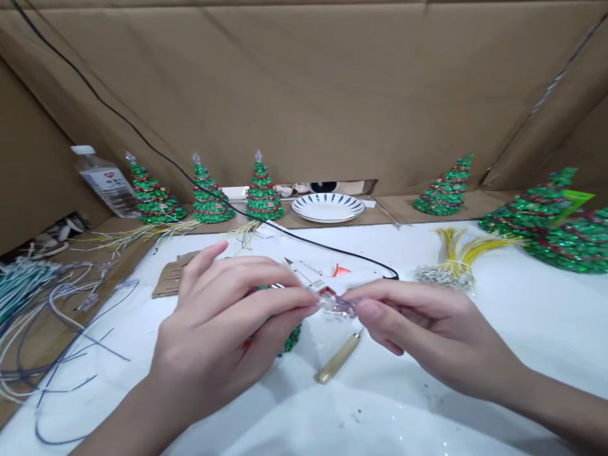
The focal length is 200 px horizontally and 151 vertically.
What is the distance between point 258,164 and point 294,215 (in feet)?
0.579

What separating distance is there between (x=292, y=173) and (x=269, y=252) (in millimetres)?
313

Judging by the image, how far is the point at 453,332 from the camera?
0.114 m

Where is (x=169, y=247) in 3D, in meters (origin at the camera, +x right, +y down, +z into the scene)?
(-0.276, 0.052, 0.393)

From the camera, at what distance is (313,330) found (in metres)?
0.245

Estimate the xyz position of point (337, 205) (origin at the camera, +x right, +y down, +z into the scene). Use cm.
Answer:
(8.5, -7.7, 52.3)

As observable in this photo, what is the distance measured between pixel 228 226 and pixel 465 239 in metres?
0.485

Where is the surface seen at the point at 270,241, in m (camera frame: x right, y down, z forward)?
(-0.071, 0.038, 0.410)

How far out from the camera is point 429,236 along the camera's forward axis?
1.396 ft

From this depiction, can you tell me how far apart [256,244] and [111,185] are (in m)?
0.382

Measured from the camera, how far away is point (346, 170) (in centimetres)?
54.8

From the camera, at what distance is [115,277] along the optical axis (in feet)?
1.022

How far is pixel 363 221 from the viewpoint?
1.581ft

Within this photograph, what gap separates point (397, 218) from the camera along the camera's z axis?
500 millimetres

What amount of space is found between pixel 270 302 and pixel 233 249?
313mm

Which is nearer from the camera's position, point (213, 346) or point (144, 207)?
point (213, 346)

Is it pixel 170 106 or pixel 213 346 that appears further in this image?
pixel 170 106

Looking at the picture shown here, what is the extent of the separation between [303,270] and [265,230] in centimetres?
17.5

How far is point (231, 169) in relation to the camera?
0.501m

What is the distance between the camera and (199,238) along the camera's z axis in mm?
420
